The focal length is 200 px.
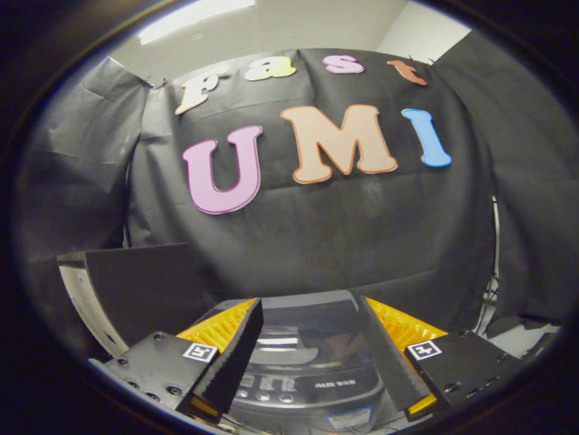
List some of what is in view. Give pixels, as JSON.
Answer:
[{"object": "control panel", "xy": [286, 386]}, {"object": "small grey top-loading washing machine", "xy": [315, 399]}, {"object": "black board", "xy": [147, 284]}]

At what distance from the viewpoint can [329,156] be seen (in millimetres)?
558

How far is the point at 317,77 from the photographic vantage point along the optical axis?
59.5 cm

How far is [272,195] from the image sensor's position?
58.3 cm

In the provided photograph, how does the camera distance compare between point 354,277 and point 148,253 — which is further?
point 354,277

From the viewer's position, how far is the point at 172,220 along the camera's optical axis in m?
0.643

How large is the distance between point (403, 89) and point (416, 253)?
2.494 feet

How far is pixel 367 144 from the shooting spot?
1.787 feet

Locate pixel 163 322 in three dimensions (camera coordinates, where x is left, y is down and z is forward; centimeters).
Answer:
(28.1, 24.6, 29.6)

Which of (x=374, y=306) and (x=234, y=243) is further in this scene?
(x=234, y=243)

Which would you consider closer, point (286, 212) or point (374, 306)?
point (374, 306)

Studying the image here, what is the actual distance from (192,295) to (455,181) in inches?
36.68

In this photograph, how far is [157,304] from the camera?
30.3cm

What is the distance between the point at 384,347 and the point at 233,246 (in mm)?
573

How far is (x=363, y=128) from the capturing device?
0.548 metres

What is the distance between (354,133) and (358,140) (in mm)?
30

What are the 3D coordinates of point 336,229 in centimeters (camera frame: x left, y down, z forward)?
(-13.3, 3.8, 55.3)

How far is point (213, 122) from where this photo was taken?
25.26 inches
